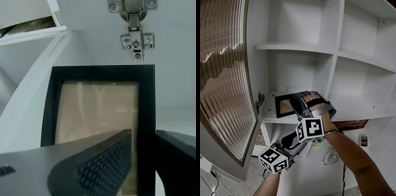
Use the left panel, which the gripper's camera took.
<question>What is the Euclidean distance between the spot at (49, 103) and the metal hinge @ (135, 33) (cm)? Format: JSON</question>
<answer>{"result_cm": 13.4}</answer>
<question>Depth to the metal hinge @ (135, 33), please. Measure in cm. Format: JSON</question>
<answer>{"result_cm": 15.8}</answer>
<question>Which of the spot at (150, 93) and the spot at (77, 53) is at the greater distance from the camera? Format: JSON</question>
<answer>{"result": "spot at (77, 53)"}</answer>
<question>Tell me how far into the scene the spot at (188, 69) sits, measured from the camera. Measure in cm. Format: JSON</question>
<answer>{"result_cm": 19.4}</answer>
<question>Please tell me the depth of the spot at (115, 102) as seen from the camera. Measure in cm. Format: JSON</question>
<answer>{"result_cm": 12.9}</answer>
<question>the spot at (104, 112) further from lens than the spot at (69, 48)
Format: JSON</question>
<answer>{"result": false}</answer>
